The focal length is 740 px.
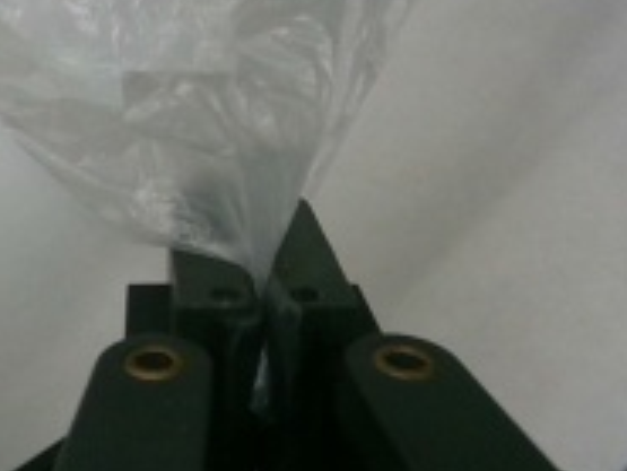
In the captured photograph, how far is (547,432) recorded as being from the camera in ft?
0.626

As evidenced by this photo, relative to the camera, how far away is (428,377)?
0.242 feet

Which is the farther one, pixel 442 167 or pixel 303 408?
pixel 442 167

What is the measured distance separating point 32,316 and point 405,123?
123 millimetres

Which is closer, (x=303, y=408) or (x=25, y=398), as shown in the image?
(x=303, y=408)

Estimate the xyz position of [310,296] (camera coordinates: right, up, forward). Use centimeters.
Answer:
(-0.1, -0.7, 8.6)

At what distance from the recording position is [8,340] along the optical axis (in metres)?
0.190

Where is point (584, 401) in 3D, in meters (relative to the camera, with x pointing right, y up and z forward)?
(0.064, -0.040, 0.195)

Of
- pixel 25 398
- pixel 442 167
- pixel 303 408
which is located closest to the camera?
pixel 303 408

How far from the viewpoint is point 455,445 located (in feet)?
0.212

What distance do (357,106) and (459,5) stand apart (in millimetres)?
54

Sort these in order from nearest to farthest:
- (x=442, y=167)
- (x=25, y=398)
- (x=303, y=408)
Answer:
(x=303, y=408) → (x=25, y=398) → (x=442, y=167)

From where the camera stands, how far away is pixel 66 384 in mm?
186

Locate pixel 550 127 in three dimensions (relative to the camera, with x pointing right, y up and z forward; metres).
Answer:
(0.068, 0.032, 0.230)

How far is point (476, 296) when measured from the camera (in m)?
0.205

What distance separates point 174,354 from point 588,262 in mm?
162

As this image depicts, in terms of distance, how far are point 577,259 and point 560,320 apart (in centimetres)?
1.9

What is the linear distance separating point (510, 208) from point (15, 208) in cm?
14.2

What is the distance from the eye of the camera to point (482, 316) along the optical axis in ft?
0.666

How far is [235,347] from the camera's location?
82 millimetres

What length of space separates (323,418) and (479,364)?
12.1 cm

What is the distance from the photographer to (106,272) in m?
0.201
